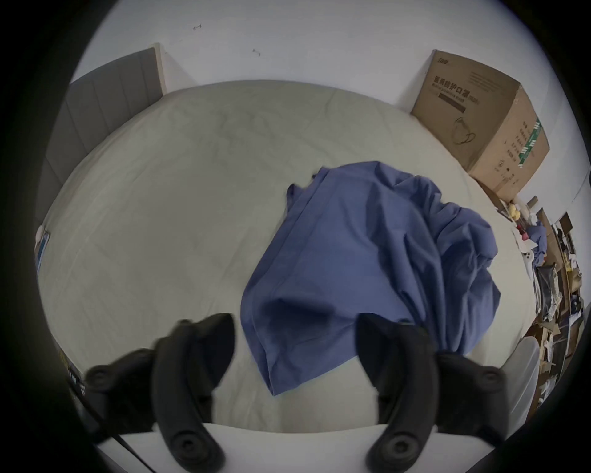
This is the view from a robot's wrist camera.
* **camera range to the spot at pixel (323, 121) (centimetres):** 36.4
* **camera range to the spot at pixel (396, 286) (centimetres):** 16.8
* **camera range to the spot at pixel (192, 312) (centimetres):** 13.2
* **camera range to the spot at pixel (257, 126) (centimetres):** 31.6
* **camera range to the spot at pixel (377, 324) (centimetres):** 7.9
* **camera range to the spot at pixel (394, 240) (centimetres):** 18.2
